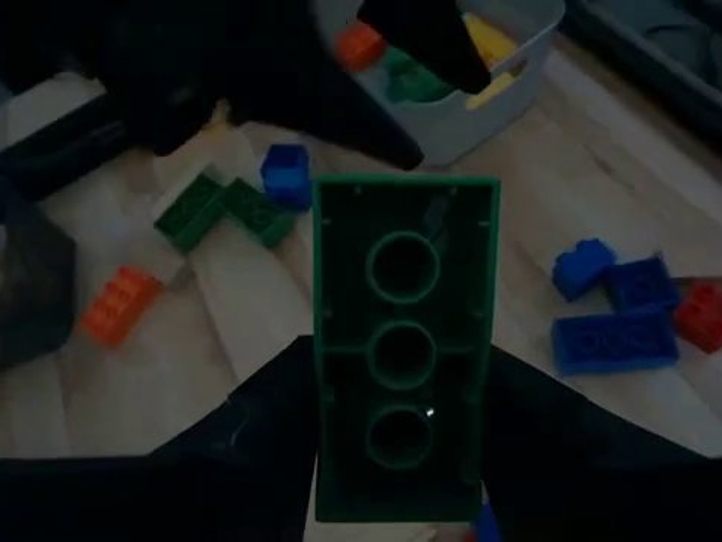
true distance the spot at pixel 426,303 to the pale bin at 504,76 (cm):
31
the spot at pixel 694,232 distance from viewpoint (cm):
34
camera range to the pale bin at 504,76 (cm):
36
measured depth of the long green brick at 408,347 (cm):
9
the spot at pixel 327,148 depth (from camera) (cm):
44
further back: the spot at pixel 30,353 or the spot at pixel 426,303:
spot at pixel 30,353
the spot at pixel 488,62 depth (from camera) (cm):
40
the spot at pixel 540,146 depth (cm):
39
